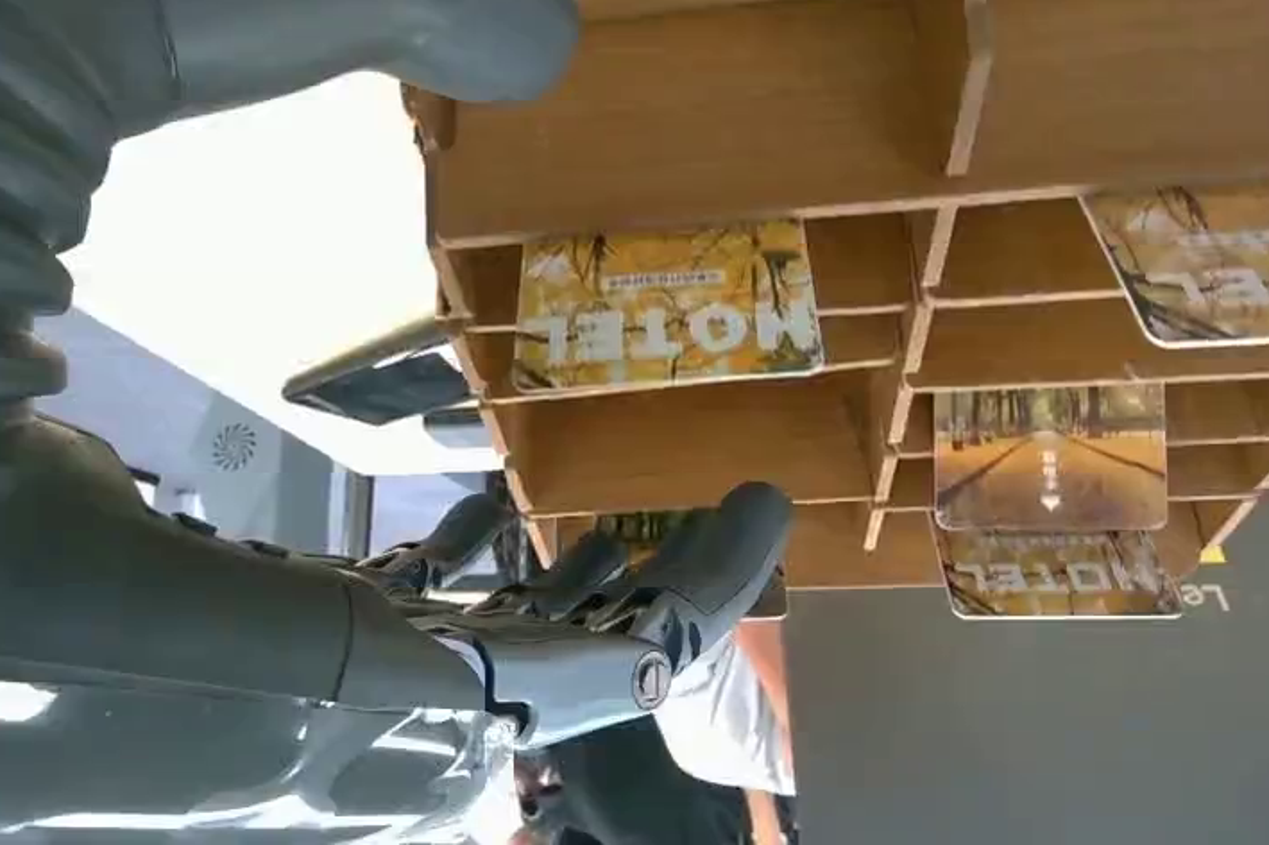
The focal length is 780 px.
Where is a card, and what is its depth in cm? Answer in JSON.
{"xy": [1047, 452], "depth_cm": 19.6}
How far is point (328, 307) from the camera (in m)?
0.379
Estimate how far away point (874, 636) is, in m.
0.361
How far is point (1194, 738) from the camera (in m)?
0.323
